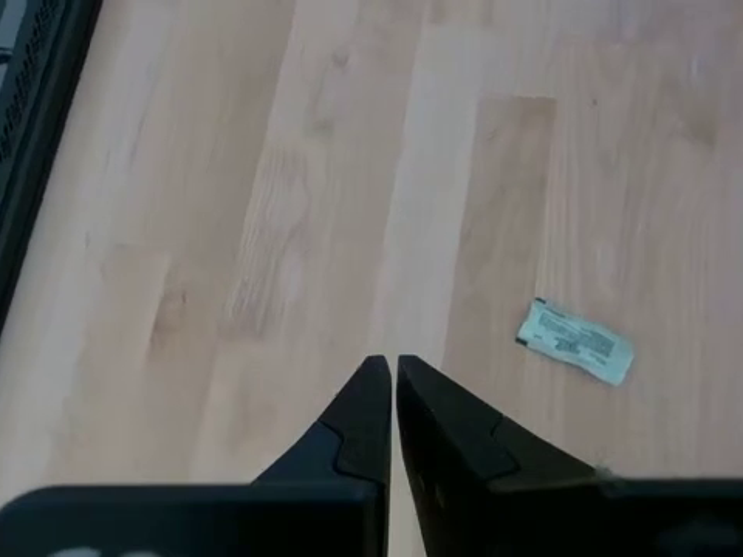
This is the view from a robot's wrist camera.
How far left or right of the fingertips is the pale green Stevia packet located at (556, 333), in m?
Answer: 0.112 metres right
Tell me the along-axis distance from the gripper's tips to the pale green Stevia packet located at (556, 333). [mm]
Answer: roughly 163 millimetres
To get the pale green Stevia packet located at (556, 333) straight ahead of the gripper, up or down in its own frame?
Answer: down
